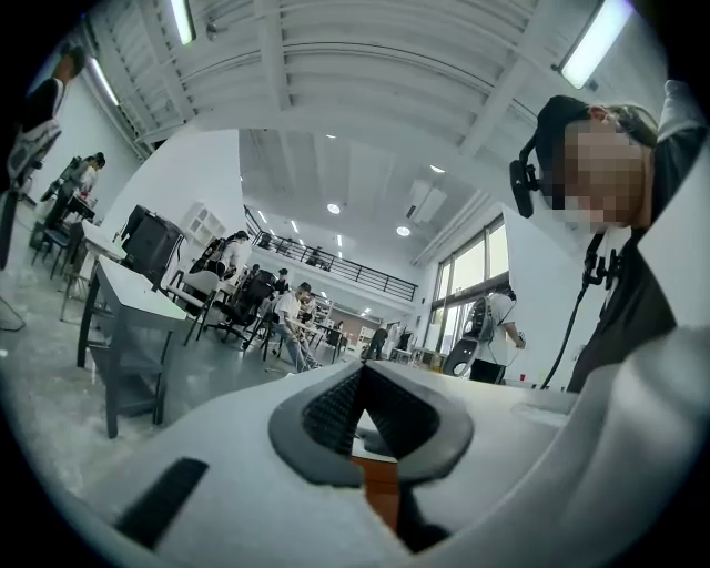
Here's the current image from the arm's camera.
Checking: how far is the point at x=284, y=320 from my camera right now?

7.1 feet

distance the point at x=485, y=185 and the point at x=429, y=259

18.5 feet

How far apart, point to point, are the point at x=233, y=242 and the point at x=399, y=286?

19.8 feet

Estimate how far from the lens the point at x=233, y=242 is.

7.8 feet

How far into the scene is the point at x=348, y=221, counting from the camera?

23.5 feet

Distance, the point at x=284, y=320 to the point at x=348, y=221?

19.5 feet

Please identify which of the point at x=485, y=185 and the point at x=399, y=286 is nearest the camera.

the point at x=485, y=185

